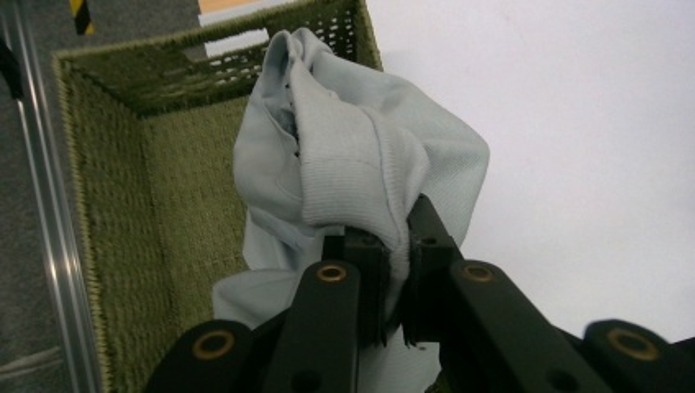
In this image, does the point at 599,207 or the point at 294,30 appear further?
the point at 599,207

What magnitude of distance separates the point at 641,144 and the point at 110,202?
0.56 metres

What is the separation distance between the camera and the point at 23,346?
1.05 metres

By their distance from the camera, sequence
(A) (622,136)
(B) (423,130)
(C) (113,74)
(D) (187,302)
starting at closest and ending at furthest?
1. (B) (423,130)
2. (C) (113,74)
3. (D) (187,302)
4. (A) (622,136)

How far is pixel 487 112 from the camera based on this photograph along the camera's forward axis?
0.41 m

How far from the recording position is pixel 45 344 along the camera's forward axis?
1.05m

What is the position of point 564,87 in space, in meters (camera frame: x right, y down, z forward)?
(0.252, -0.127, 0.410)

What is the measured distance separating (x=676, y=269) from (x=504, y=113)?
0.834 feet

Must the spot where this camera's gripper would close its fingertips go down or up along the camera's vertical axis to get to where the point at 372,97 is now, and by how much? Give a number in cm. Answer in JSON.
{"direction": "up", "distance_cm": 4.6}

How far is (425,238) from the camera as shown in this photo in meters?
0.08

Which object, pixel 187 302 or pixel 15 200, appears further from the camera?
pixel 15 200

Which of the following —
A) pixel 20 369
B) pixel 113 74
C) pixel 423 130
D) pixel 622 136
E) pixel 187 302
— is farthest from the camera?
pixel 20 369

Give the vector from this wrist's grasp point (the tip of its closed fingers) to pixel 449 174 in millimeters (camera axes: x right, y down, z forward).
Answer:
(32, -11, 33)

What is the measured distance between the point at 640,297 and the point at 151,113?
0.58 meters

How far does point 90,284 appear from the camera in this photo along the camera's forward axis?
0.878 feet

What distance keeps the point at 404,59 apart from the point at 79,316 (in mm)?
1194

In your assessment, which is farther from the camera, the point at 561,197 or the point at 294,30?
the point at 561,197

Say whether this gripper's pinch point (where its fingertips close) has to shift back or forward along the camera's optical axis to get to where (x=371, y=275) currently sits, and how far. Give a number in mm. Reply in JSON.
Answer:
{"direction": "back", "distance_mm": 28}

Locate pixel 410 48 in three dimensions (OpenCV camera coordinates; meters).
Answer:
(0.073, -0.173, 0.412)

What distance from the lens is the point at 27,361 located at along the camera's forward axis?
1.05 meters

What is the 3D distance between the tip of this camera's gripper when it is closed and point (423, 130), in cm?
4.7

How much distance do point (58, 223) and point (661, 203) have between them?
1.41m

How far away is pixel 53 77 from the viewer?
108.2cm

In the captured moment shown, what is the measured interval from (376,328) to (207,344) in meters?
0.04

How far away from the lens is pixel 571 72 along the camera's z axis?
1.352 feet

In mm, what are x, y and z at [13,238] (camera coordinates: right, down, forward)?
(-1015, 126, 1074)

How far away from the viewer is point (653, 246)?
0.39 metres
